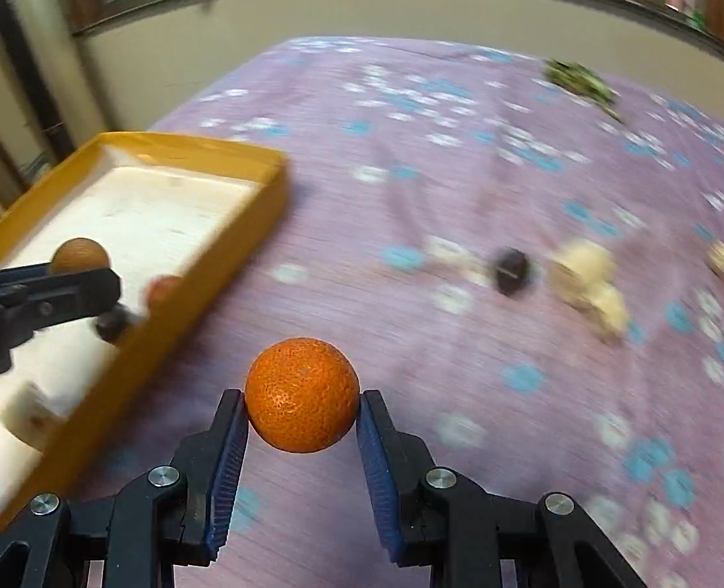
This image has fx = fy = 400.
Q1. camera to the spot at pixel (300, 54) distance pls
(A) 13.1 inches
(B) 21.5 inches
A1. B

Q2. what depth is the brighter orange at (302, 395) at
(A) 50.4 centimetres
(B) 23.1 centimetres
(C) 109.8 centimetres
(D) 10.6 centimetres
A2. D

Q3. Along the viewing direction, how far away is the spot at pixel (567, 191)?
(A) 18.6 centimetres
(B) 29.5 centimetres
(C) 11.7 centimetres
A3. B

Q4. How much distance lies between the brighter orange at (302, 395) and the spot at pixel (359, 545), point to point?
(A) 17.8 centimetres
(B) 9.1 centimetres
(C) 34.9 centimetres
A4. B

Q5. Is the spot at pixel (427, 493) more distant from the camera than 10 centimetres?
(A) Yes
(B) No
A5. B

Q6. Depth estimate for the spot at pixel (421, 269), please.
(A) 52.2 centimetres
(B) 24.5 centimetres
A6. B

